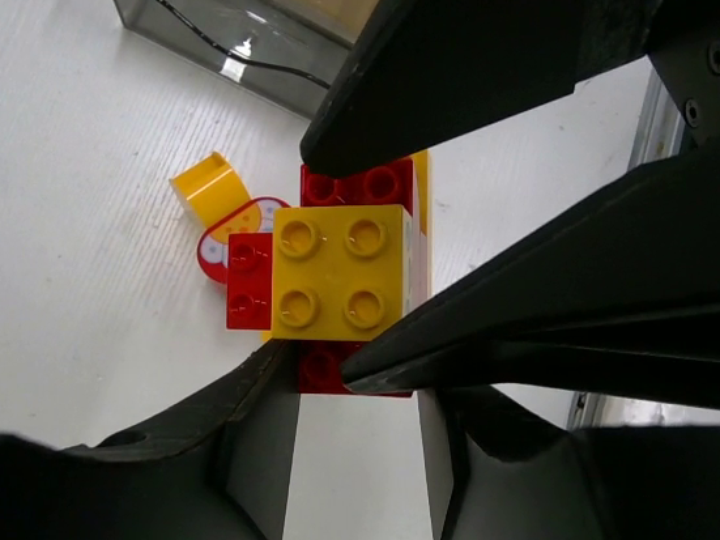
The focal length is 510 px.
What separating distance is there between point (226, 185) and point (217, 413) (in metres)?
0.229

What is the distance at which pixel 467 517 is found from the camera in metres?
0.059

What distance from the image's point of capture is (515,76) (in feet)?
0.343

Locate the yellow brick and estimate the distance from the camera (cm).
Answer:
[340, 272], 11.9 cm

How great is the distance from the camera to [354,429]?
0.359 meters

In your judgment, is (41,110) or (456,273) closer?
(41,110)

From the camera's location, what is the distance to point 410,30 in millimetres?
91

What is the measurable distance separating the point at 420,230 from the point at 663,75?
0.068 meters

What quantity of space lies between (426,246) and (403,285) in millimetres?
48

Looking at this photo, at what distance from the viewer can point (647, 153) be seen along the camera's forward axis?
1.460 ft

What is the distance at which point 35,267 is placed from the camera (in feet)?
1.044

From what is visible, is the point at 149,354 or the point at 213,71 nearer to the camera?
the point at 149,354

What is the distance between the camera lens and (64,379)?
0.315 metres

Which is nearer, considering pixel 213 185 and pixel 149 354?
pixel 213 185

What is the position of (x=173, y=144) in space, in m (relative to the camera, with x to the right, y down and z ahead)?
(-0.125, -0.084, 0.348)

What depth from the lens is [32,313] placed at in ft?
1.033

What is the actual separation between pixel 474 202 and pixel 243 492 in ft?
1.146

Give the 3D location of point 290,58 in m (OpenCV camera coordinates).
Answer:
(-0.050, -0.153, 0.375)

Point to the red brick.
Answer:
(331, 369)
